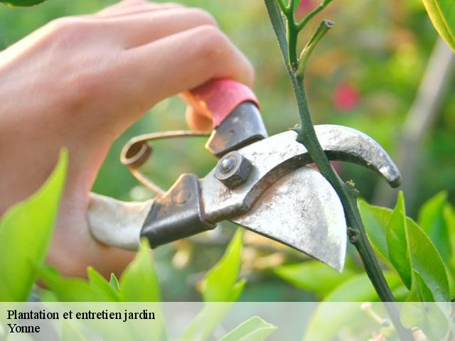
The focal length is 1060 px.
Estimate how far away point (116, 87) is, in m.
0.531
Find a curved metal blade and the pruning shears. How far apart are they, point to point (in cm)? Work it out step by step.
Curved metal blade: at (301, 217), depth ≈ 42.7 cm
Pruning shears: at (244, 182), depth ≈ 46.7 cm
Gap across the image ≈ 2.6 cm
Depth gap = 46.7 − 42.7 = 4.0 cm
Straight-line distance = √(gap across the image² + depth gap²) = √(2.6² + 4.0²) = 4.8 cm
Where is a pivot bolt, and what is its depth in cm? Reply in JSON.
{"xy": [233, 169], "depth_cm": 47.1}
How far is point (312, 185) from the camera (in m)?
0.429
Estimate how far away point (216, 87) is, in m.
0.555
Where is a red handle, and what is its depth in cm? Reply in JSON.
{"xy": [220, 98], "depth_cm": 54.5}
